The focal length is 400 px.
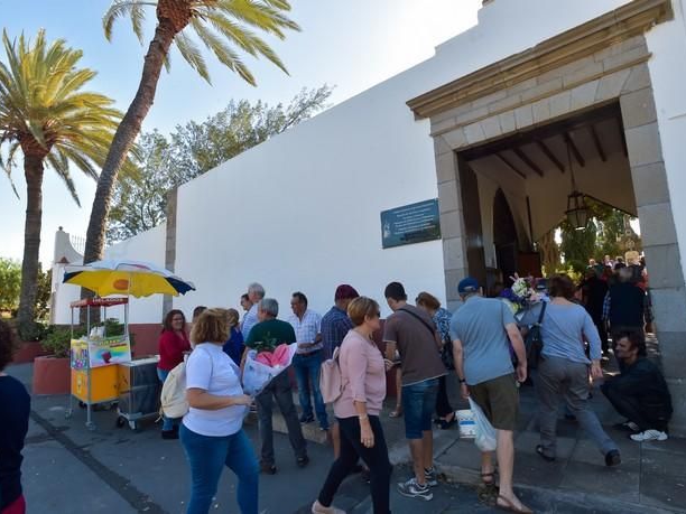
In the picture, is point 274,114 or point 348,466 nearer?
point 348,466

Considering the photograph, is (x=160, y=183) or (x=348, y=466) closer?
(x=348, y=466)

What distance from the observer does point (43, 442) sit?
5.31 metres

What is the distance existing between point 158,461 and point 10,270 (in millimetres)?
32507

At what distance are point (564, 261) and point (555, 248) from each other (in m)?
1.49

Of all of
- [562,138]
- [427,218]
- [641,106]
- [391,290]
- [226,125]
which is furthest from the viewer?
[226,125]

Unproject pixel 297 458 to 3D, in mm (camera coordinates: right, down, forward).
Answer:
(-471, 2094, 4141)

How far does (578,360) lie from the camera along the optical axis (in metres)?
3.66

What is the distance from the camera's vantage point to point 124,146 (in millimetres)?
9195

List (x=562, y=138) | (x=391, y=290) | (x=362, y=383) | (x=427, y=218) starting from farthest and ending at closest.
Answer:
(x=562, y=138) > (x=427, y=218) > (x=391, y=290) > (x=362, y=383)

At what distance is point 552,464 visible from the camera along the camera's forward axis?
3.64 m

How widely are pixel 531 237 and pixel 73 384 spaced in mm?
10379

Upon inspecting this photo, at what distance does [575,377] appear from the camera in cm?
364

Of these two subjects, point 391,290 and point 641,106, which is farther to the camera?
point 641,106

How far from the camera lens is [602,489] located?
10.3 ft

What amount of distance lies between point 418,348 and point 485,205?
5.40 meters

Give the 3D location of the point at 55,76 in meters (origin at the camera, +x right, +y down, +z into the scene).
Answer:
(-8.20, -5.14, 11.41)

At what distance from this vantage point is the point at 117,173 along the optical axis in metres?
9.25

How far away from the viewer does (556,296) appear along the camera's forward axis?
3.93 m

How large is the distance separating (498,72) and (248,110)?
583 inches

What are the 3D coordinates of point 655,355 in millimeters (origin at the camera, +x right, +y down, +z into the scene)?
(5281, 1671, 6739)

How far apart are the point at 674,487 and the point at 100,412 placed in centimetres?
761

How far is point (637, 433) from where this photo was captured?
408 centimetres
